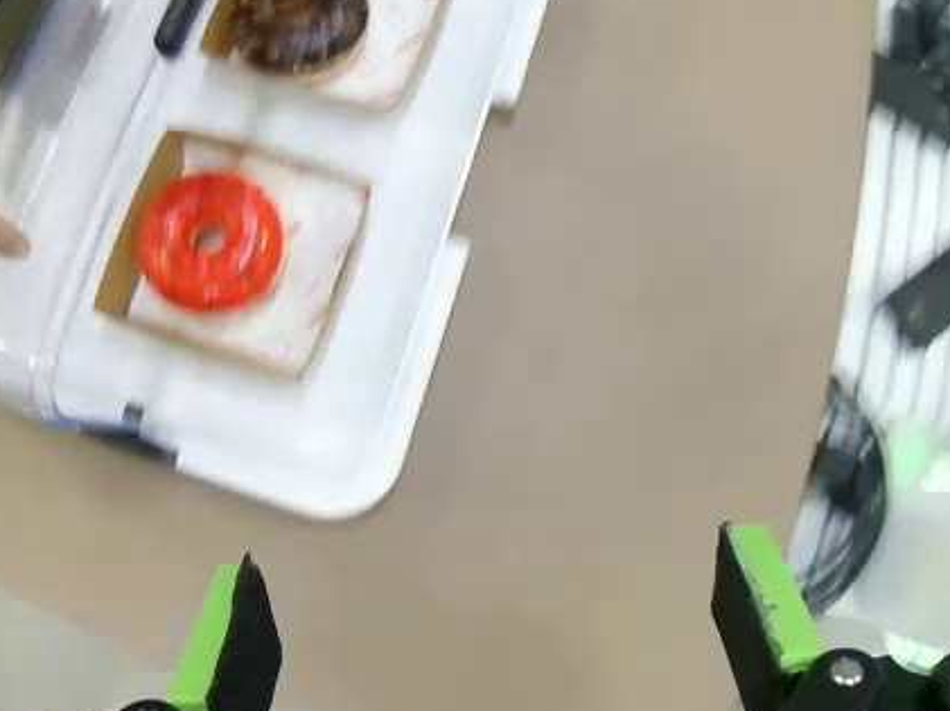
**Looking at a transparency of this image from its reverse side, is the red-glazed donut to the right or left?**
Right.

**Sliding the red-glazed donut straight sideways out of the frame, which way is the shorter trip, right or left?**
Left.

